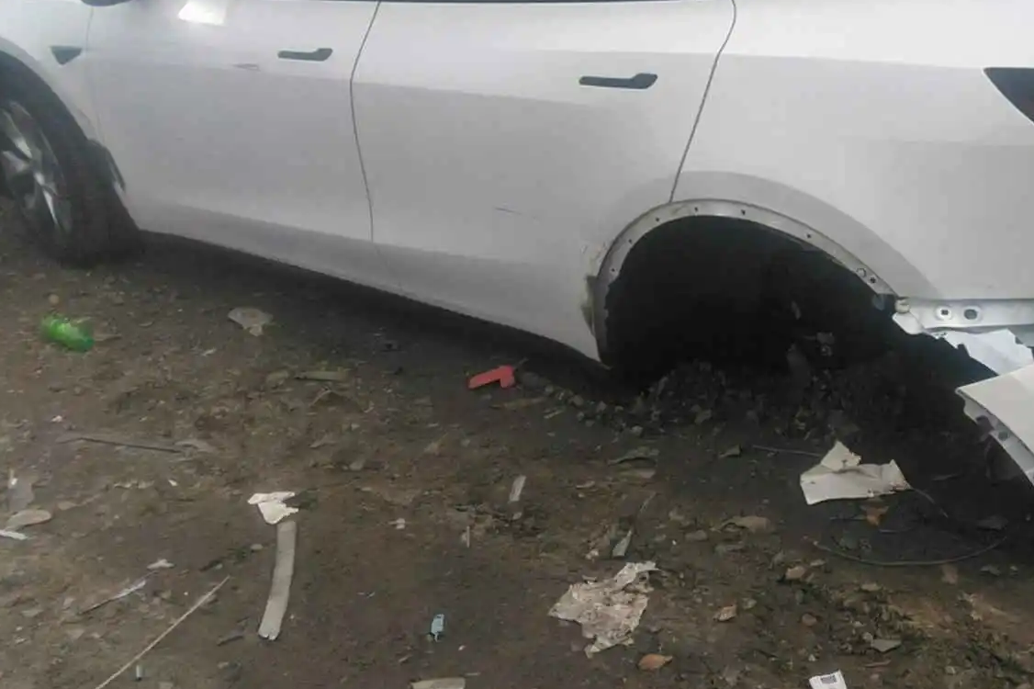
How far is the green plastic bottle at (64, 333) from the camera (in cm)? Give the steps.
Edge pixels: (40, 327), (94, 340)
True size ≈ 17.9 cm
Size in the image = sqrt((94 - 40)^2 + (340 - 327)^2) = 56 px
Focal length ≈ 1310 px
Distance = focal length * true size / size in the image = 1310 * 17.9 / 56 = 418.7 cm
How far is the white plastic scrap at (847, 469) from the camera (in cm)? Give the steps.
Edge pixels: (799, 483), (902, 472)
True size ≈ 23.7 cm
Size in the image = sqrt((902 - 799)^2 + (483 - 472)^2) = 104 px
Distance = focal length * true size / size in the image = 1310 * 23.7 / 104 = 298.5 cm
